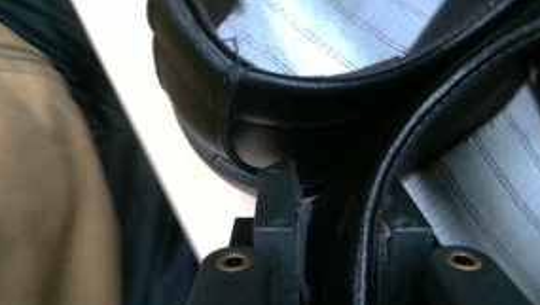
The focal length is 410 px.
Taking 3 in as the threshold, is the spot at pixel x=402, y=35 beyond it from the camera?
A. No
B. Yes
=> B
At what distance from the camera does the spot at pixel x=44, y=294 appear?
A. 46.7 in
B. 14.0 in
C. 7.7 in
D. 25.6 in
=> C
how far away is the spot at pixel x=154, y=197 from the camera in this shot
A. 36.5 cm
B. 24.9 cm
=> B
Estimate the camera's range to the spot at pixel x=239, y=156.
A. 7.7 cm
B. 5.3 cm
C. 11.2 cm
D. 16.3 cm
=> C
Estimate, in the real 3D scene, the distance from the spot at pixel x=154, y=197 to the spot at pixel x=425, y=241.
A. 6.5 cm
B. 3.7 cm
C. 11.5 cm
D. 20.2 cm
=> D
